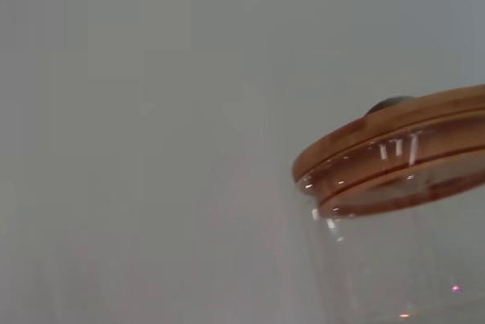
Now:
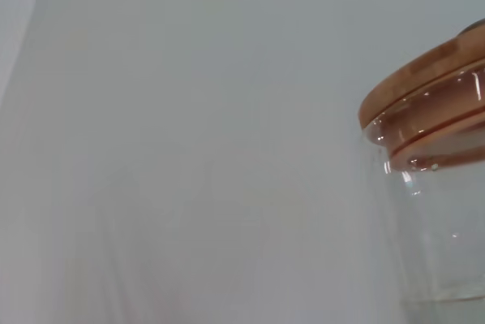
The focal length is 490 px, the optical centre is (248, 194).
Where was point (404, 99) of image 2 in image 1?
[328, 160]
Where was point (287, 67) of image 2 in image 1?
[229, 125]
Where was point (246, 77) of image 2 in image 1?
[192, 131]
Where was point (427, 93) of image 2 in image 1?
[346, 157]
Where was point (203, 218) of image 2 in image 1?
[148, 260]
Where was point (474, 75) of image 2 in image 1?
[379, 145]
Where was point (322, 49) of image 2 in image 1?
[260, 111]
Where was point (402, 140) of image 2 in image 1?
[328, 192]
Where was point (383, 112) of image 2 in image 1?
[311, 170]
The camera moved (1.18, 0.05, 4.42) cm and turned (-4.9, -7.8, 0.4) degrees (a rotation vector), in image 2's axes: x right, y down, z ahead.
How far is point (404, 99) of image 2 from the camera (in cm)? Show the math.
In image 1: (328, 160)
Lens distortion: small
Without the rotation = (328, 160) rotated by (4.9, 7.8, -0.4) degrees = (399, 115)
Shift in y = 115 − 99 = 16 px
Pixels from centre = 115 − 194 = -79 px
Depth = (focal length × move down − pixels from centre × move ahead) / shift = (490 × 0.05 − (-79) × 4.42) / 16 = (24.5 − (-349.18)) / 16 = 373.68 / 16 = 23.4 cm
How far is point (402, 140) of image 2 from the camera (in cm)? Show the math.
In image 1: (328, 192)
Lens distortion: small
Without the rotation = (328, 192) rotated by (4.9, 7.8, -0.4) degrees = (399, 148)
Shift in y = 148 − 140 = 8 px, too small to triangulate
Depth by eye ≈ 26.2 cm
